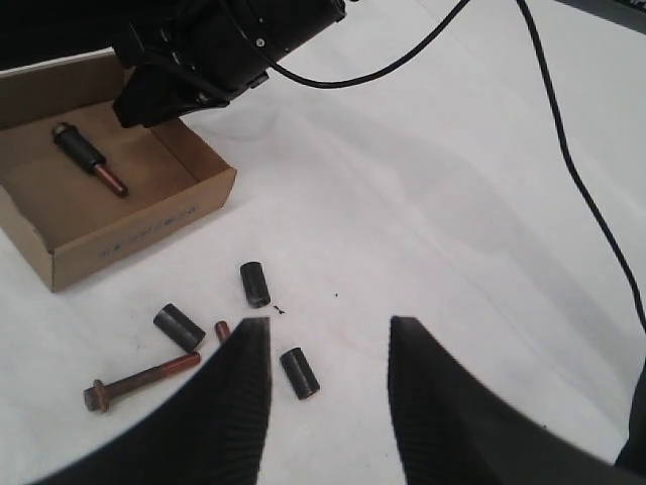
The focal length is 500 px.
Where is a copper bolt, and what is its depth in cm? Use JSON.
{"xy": [99, 394], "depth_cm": 30.0}
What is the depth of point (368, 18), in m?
0.711
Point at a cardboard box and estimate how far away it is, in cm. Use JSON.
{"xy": [68, 224], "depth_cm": 36.6}
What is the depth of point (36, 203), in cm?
36.6
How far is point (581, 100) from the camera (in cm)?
75.0
